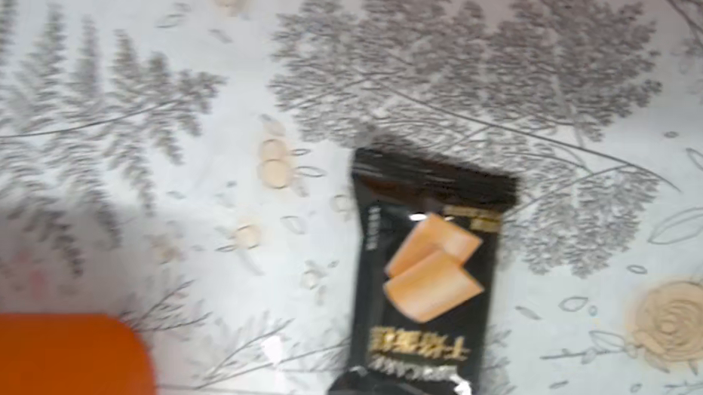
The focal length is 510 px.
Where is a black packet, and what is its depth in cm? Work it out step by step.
Location: (408, 382)
Edge pixels: (356, 286), (489, 303)
Apparent span = sqrt((489 - 356)^2 + (303 - 286)^2) = 134 px
Actual span ≈ 4.1 cm
Depth = focal length * actual span / apparent span = 510 * 4.1 / 134 = 15.6 cm
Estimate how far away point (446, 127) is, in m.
0.166
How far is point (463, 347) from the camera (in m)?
0.159
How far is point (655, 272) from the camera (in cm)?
16.4
